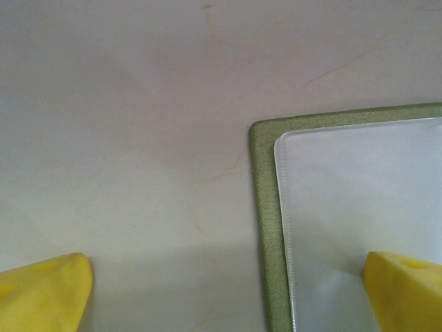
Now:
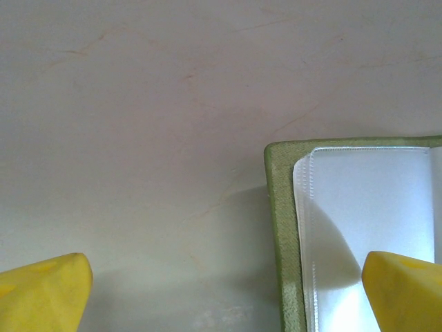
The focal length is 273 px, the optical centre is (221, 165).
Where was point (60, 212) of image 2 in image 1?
[39, 166]
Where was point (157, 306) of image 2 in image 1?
[155, 285]
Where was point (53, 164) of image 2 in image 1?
[32, 106]
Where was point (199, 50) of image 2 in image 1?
out of view
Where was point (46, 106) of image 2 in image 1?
[24, 30]
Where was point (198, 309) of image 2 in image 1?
[204, 290]
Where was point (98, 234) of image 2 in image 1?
[86, 195]
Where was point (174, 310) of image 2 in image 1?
[175, 290]
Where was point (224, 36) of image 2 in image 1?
out of view
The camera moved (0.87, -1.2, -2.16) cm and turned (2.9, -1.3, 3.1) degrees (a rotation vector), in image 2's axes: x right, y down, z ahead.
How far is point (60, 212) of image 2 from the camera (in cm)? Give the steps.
In image 1: (39, 166)
Lens distortion: small
With the camera's turn undone = (39, 166) rotated by (-2.9, 1.3, -3.1) degrees = (48, 189)
Disparity in y = 189 - 212 = -23 px
Pixels from centre = 189 - 165 = 24 px
Depth = (focal length * move down - pixels from centre * move ahead) / disparity = (273 * (-1.2) - 24 * (-2.16)) / (-23) = (-327.6 - (-51.84)) / (-23) = -275.76 / (-23) = 12.0 cm
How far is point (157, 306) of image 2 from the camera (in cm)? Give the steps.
In image 1: (155, 285)
Lens distortion: small
With the camera's turn undone = (155, 285) rotated by (-2.9, 1.3, -3.1) degrees = (167, 305)
Disparity in x = 167 - 157 = 10 px
Pixels from centre = 167 - 221 = -54 px
Depth = (focal length * move right - pixels from centre * move ahead) / disparity = (273 * 0.87 - (-54) * (-2.16)) / 10 = (237.51 - 116.64) / 10 = 120.87 / 10 = 12.1 cm
